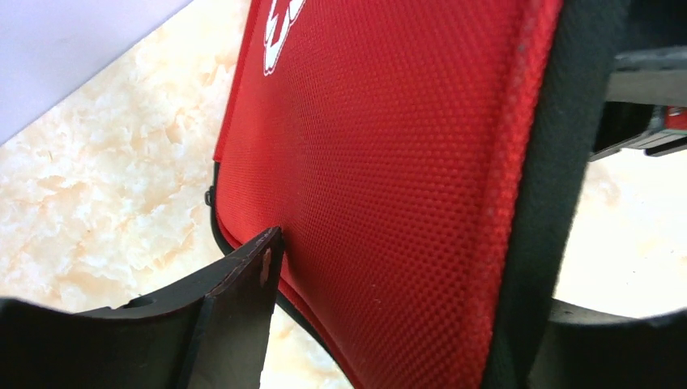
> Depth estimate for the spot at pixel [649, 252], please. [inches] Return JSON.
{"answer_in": 12.2}
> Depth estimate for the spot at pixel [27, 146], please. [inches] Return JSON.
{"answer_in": 13.5}
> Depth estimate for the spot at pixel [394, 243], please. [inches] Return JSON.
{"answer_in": 3.4}
